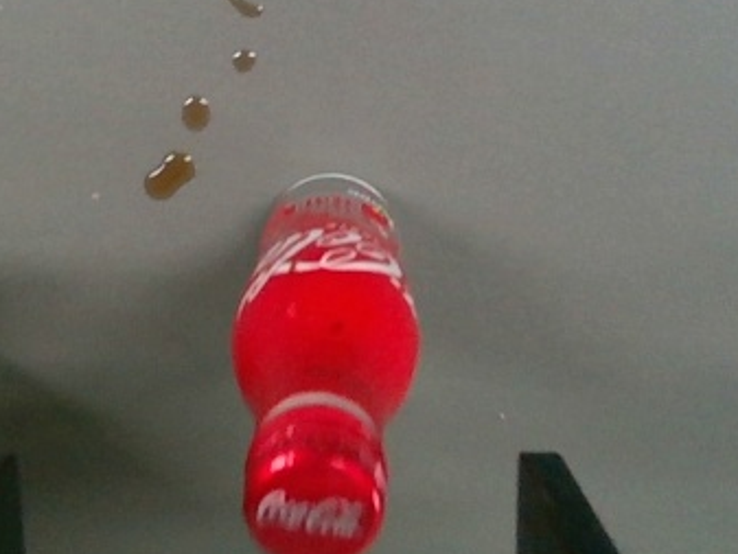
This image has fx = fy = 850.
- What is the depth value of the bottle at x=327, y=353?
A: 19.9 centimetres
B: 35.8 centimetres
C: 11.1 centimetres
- A
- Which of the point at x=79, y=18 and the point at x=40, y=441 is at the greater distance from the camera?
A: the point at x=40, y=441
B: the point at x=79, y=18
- A
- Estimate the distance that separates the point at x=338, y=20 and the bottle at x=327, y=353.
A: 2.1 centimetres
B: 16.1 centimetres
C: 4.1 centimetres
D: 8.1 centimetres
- B
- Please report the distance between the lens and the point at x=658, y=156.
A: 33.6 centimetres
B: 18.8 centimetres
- A
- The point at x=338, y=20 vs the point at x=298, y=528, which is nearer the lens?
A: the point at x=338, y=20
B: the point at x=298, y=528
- B
